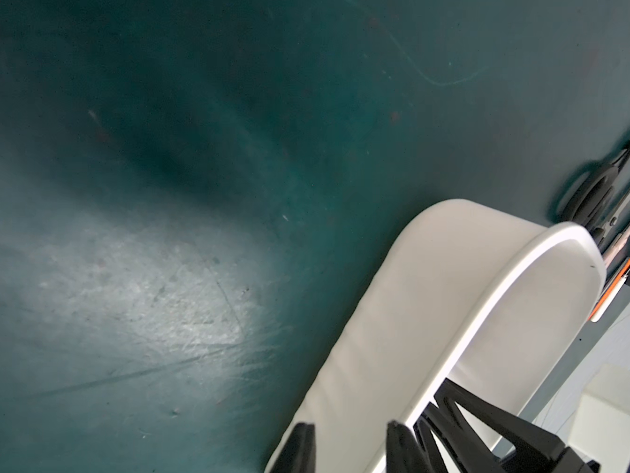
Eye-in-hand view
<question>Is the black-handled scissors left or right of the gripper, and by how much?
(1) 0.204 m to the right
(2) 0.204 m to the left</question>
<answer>(1) 0.204 m to the right</answer>
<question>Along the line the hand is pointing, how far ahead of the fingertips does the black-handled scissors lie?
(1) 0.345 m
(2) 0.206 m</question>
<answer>(2) 0.206 m</answer>
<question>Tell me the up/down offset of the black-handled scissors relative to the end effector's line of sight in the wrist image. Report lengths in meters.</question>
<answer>0.004 m up</answer>
